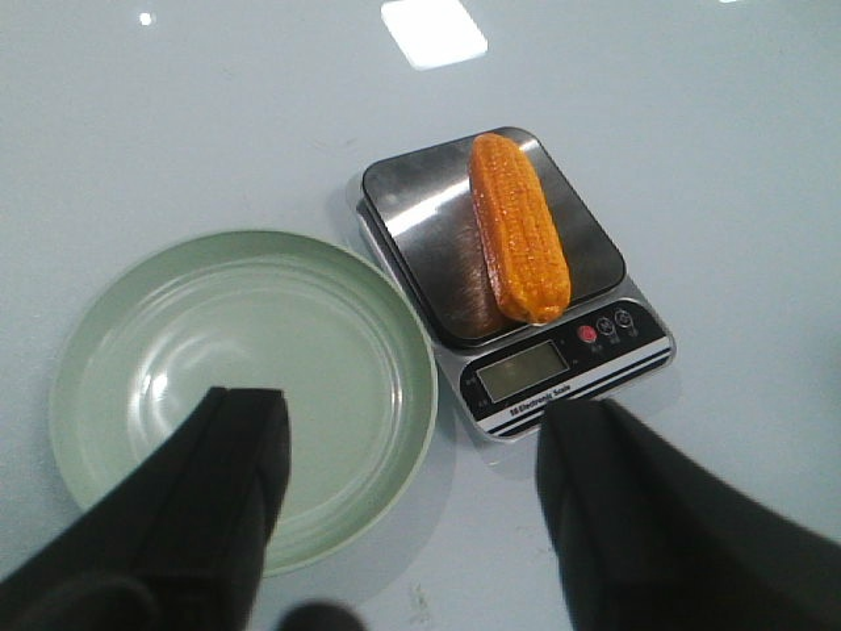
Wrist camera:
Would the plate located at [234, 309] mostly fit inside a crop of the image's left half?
Yes.

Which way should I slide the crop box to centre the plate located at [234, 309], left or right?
Left.

